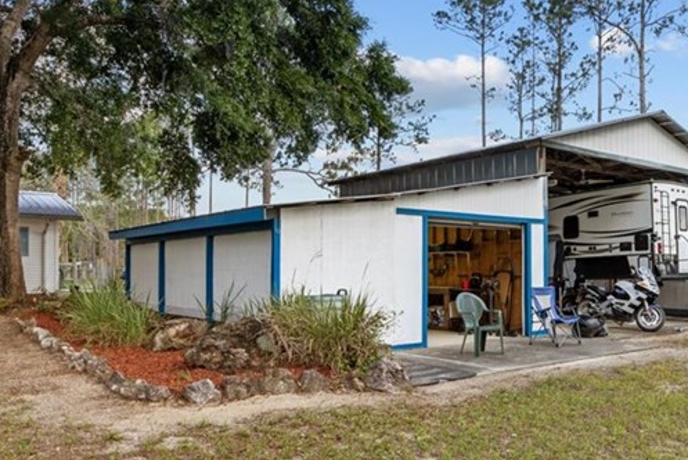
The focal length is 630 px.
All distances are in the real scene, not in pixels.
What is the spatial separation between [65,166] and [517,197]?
10.6 m

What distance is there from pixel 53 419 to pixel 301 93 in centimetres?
898

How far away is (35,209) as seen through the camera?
22.3 meters

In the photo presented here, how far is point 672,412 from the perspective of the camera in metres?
5.19

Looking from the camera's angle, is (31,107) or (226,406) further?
(31,107)

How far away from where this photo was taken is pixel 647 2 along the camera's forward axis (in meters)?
22.4

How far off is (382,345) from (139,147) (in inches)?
402

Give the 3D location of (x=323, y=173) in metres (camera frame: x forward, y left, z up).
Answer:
(27.24, 0.62, 2.29)

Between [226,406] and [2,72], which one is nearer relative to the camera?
[226,406]

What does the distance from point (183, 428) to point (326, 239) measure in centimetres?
396

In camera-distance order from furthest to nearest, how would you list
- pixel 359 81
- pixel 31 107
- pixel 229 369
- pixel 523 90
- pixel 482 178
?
1. pixel 523 90
2. pixel 31 107
3. pixel 359 81
4. pixel 482 178
5. pixel 229 369

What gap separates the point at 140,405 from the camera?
6.37m

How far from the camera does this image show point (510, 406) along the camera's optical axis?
5681 mm

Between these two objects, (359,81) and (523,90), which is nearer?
(359,81)

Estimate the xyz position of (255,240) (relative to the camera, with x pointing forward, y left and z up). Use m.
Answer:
(9.78, 1.20, -0.18)

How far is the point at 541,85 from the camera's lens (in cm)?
2721

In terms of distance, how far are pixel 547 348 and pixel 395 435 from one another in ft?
16.9

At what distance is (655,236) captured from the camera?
39.1 feet

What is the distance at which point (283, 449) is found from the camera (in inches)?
186

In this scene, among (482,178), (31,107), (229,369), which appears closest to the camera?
(229,369)

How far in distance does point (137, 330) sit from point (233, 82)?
5.55 metres

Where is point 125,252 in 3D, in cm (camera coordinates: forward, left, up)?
(1585, 476, -58)

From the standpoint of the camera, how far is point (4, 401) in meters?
6.69
